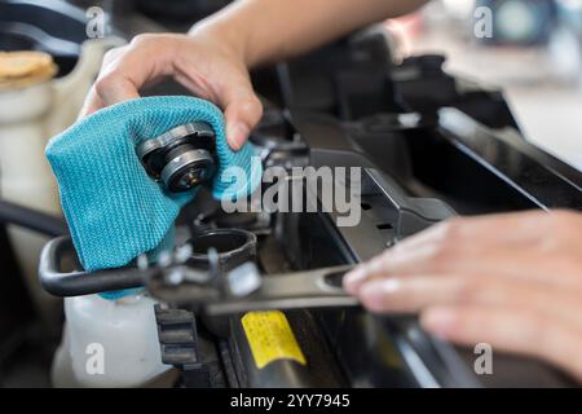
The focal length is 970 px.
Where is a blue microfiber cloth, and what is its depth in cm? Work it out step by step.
Location: (124, 184)
Edge pixels: (67, 217), (223, 119)
Apparent span = sqrt((223 - 67)^2 + (217 - 119)^2) = 184 px
Physical span: about 14.0 cm
Depth = focal length * physical span / apparent span = 970 * 14.0 / 184 = 73.8 cm
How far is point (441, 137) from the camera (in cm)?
99.6
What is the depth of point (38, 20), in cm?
123.8
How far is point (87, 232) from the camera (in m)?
0.740
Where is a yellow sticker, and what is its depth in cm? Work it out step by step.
Location: (270, 338)
Edge pixels: (246, 313), (304, 364)
Apparent span = sqrt((304 - 246)^2 + (364 - 313)^2) = 77 px
Physical span: about 6.0 cm
Depth = focal length * physical span / apparent span = 970 * 6.0 / 77 = 75.6 cm
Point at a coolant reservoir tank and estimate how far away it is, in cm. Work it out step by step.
Location: (109, 343)
Edge pixels: (54, 357), (157, 330)
Apparent span = sqrt((157 - 54)^2 + (357 - 330)^2) = 106 px
Physical span: about 9.4 cm
Depth = focal length * physical span / apparent span = 970 * 9.4 / 106 = 86.0 cm
